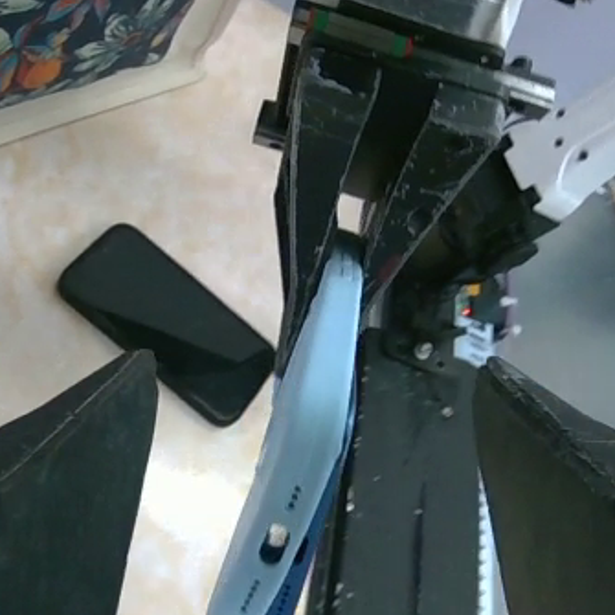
Q1. What left-right shift would put the TCP in line with the black phone? (Unit: mm) Reply in plain English.
A1. Should be 120 mm to the left.

Q2. The black phone is how far from the camera? (Unit: mm) Reply in plain English.
A2. The black phone sits about 482 mm away.

